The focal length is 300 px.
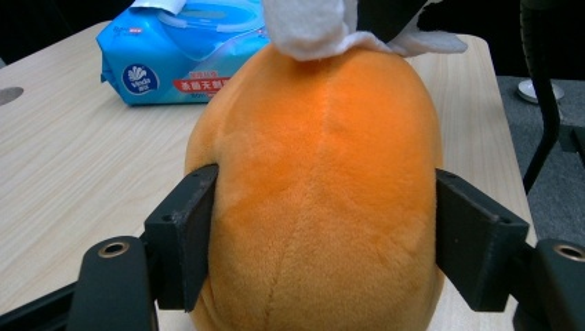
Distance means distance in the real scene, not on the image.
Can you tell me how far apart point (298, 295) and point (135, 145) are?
236 mm

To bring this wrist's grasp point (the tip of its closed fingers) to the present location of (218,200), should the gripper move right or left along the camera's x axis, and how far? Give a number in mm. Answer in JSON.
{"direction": "left", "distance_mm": 29}

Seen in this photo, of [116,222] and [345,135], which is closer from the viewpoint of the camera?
[345,135]

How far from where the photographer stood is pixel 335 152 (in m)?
0.071

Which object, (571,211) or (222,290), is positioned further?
(571,211)

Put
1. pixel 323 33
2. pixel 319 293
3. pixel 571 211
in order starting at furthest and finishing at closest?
1. pixel 571 211
2. pixel 323 33
3. pixel 319 293

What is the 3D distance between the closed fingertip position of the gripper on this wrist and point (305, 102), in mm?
44

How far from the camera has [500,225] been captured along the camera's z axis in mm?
64

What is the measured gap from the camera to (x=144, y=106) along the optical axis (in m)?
0.299

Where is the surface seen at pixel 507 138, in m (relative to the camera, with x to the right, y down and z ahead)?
(0.162, -0.021, 0.225)

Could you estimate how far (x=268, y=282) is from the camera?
67 mm

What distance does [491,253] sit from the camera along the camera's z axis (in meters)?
0.066

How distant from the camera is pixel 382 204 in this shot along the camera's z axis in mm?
70

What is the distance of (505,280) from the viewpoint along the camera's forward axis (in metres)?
0.068

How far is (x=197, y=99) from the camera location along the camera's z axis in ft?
0.934

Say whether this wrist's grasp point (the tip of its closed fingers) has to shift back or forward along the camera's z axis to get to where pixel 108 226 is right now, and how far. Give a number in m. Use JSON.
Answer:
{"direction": "forward", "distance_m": 0.081}

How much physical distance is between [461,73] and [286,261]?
12.11 inches

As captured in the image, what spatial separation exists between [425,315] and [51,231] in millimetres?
227

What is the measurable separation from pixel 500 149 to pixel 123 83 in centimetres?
32.0

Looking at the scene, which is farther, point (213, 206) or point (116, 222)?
point (116, 222)

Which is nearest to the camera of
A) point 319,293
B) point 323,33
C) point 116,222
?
point 319,293

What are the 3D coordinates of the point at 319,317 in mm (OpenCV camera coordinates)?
(6, 34, 66)

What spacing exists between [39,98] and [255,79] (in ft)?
1.207

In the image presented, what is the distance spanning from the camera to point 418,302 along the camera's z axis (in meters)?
0.072

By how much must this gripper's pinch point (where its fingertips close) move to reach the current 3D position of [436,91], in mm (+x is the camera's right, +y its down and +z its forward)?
(124, -76, 164)

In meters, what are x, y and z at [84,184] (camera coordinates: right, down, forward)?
(-0.157, 0.014, 0.225)

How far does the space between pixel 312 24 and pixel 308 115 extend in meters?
0.032
